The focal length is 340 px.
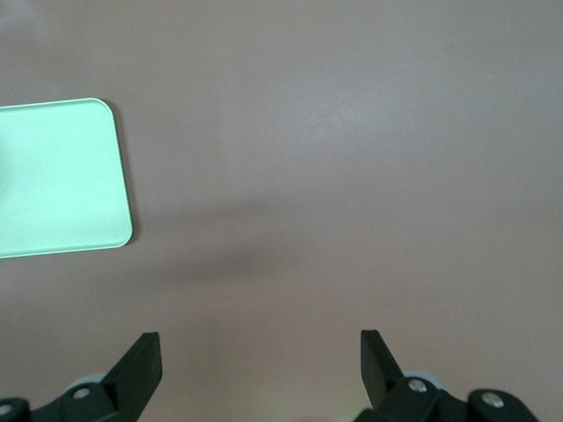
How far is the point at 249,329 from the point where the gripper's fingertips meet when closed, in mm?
517

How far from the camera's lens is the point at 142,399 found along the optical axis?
0.13 metres

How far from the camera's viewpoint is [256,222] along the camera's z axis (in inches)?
24.30

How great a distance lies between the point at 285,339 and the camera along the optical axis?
654 mm

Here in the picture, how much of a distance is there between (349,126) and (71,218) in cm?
52.7

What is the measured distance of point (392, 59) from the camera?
56.7cm

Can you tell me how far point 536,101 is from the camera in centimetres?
57.3

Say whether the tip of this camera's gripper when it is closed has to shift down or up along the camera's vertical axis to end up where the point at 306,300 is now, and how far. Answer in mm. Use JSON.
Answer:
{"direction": "down", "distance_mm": 105}

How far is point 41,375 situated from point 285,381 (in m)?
0.49

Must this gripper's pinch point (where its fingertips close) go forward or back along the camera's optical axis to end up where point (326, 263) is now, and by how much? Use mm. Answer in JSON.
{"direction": "forward", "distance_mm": 463}

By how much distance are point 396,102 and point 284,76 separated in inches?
7.67

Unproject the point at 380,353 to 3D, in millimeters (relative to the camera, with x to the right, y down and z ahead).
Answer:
(36, 52, 125)

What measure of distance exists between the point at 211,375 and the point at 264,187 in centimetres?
38.8

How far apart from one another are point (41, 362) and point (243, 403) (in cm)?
40.9

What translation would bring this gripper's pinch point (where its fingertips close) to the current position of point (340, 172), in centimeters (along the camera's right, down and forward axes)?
(11.1, -13.0, 43.6)

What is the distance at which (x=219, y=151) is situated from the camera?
59.7 cm

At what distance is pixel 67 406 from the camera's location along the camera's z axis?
9.7cm

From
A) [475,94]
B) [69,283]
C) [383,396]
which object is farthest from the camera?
[69,283]

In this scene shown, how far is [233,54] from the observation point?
57.0 centimetres

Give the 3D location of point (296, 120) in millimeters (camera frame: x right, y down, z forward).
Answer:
(21, -159, 586)

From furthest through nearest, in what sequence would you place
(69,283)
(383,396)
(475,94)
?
(69,283)
(475,94)
(383,396)

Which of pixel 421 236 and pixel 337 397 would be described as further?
pixel 337 397

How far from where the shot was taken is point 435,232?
61.4cm

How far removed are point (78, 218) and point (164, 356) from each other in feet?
1.01

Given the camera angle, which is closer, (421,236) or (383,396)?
(383,396)

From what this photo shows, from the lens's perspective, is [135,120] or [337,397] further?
[337,397]

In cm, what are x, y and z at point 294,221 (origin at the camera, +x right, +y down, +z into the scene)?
(1.9, 1.7, 61.6)
